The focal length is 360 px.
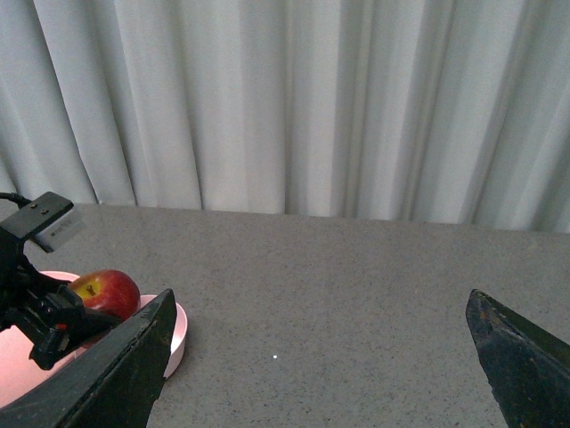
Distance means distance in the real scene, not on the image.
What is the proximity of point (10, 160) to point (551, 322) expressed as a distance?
3.326ft

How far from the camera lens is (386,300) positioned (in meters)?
0.510

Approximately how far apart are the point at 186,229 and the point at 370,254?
1.137 ft

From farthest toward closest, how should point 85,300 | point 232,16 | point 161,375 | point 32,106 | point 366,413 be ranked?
point 32,106 > point 232,16 > point 366,413 > point 85,300 > point 161,375

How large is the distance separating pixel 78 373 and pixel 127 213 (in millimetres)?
728

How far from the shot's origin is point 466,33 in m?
0.565

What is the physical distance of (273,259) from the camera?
598mm

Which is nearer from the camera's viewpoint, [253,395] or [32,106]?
[253,395]

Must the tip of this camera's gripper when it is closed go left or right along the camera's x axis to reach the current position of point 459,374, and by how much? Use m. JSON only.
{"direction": "right", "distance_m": 0.193}

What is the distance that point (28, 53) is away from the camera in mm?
598

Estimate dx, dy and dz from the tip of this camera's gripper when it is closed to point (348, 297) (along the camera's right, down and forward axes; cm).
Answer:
(8.4, 9.3, 41.7)

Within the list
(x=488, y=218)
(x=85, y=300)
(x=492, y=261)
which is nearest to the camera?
(x=85, y=300)

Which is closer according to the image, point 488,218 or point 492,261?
point 492,261

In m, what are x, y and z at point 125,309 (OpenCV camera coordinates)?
(-0.171, 0.097, 0.376)

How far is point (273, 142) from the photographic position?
0.657 meters

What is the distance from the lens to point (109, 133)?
675 mm

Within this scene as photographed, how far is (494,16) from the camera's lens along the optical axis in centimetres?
53.2

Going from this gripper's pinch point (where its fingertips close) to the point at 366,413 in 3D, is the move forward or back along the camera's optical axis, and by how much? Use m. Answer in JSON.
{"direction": "forward", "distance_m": 0.269}

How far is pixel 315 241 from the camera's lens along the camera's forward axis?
64.4 cm

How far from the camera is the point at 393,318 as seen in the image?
0.482m

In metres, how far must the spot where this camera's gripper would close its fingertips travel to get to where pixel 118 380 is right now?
0.052

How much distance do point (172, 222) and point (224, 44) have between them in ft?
1.127

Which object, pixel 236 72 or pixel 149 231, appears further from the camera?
pixel 149 231

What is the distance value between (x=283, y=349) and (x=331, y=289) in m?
0.131

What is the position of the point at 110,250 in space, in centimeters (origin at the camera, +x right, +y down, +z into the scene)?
(-30.8, 5.6, 62.3)

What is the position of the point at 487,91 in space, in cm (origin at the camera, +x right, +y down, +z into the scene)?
(33.4, -21.0, 58.1)

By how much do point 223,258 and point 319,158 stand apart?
10.15 inches
